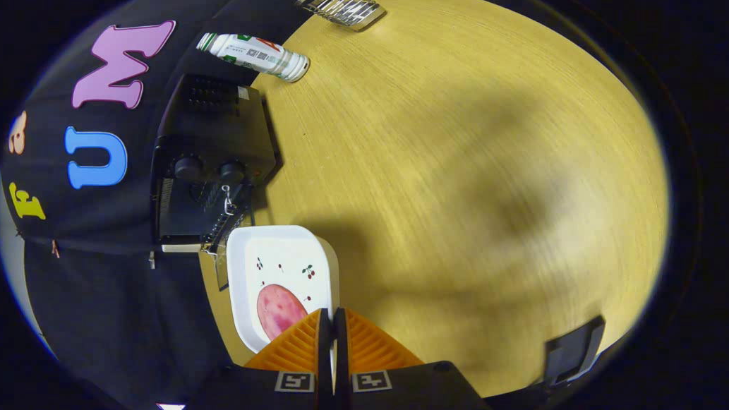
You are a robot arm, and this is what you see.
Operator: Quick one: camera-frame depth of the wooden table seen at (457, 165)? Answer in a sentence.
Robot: The distance between the lens and the wooden table seen at (457, 165) is 18.3 cm.
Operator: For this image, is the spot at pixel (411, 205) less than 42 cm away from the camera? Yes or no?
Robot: Yes
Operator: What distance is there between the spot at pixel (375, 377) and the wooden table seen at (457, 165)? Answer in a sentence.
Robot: The 3D distance between the spot at pixel (375, 377) and the wooden table seen at (457, 165) comes to 18.0 cm.
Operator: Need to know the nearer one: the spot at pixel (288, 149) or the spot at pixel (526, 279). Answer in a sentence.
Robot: Out of the spot at pixel (288, 149) and the spot at pixel (526, 279), closest to the camera is the spot at pixel (526, 279).
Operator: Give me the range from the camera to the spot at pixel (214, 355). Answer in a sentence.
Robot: The range from the camera to the spot at pixel (214, 355) is 64.9 cm.
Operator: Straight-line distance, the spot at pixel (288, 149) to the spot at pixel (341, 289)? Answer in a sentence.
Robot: The 3D distance between the spot at pixel (288, 149) and the spot at pixel (341, 289) comes to 24.3 cm.
